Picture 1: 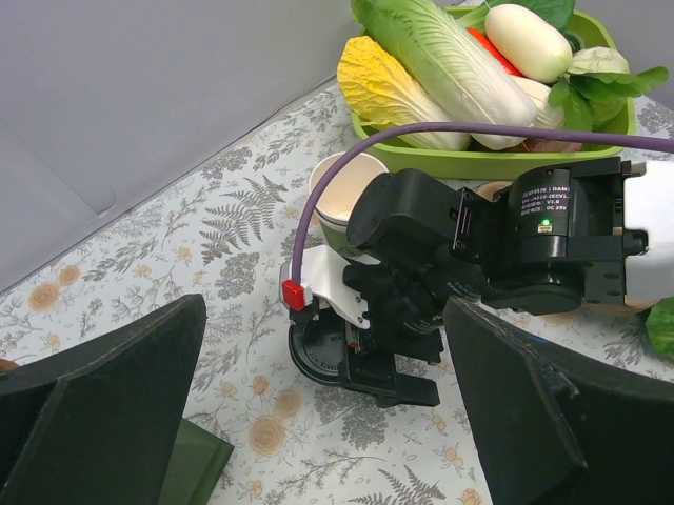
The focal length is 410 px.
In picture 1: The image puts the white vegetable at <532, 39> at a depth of 50.4 cm.
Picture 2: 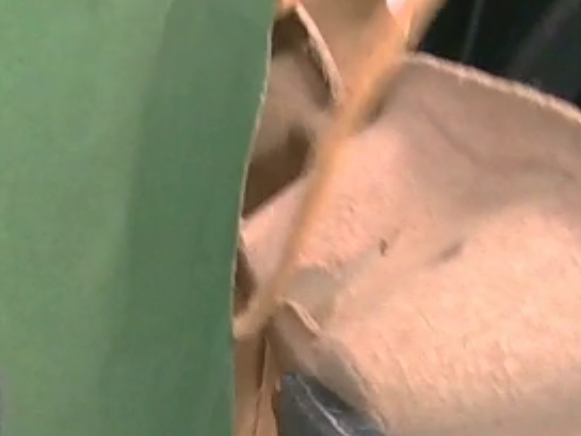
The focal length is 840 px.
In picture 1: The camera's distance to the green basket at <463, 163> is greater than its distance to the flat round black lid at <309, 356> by 14.5 cm.
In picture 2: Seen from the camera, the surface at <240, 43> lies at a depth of 17.0 cm.
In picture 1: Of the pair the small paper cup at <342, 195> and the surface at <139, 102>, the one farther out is the surface at <139, 102>.
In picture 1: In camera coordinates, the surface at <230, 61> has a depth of 55.3 cm.
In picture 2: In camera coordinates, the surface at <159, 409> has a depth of 15.7 cm.
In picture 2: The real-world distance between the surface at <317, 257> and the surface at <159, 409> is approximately 4.7 cm.
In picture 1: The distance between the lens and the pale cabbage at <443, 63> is 48.4 cm.
